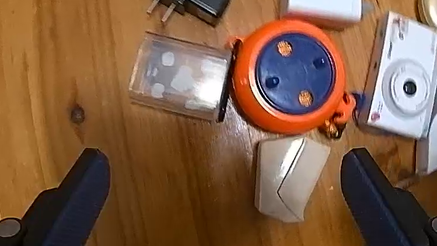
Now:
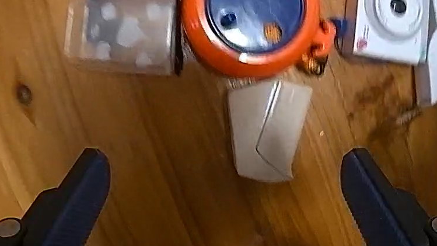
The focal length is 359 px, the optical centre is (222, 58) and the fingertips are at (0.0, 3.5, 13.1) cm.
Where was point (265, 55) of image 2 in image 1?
[296, 116]
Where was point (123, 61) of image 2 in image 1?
[175, 102]
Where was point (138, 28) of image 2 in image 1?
[191, 77]
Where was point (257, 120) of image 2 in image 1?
[281, 168]
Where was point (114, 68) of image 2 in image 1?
[165, 107]
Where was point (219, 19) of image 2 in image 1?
[264, 81]
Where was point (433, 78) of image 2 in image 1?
[431, 151]
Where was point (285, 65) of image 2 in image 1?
[311, 126]
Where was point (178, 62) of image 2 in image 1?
[222, 111]
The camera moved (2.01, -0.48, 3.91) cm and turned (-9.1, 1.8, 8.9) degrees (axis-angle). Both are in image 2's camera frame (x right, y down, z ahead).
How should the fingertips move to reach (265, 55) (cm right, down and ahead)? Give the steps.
In image 1: (296, 116)
Lens distortion: too large to triangulate
Depth by eye ≈ 18.4 cm
Right of the camera = (x - centre x) × depth / focal length = (265 - 222) × 18.4 / 359 = 2.2 cm
Down from the camera = (y - centre y) × depth / focal length = (55 - 58) × 18.4 / 359 = -0.2 cm
Offset = (right, down, depth) - fingertips = (2.2, -0.2, 18.4) - (0.0, 3.5, 13.1) = (2.2, -3.7, 5.3) cm
Between the fingers? no
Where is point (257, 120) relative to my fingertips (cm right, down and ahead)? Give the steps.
In image 1: (281, 168)
Lens distortion: too large to triangulate
Depth by eye ≈ 19.2 cm
Right of the camera = (x - centre x) × depth / focal length = (257 - 222) × 19.2 / 359 = 1.9 cm
Down from the camera = (y - centre y) × depth / focal length = (120 - 58) × 19.2 / 359 = 3.3 cm
Offset = (right, down, depth) - fingertips = (1.9, 3.3, 19.2) - (0.0, 3.5, 13.1) = (1.9, -0.2, 6.1) cm
Between the fingers? no
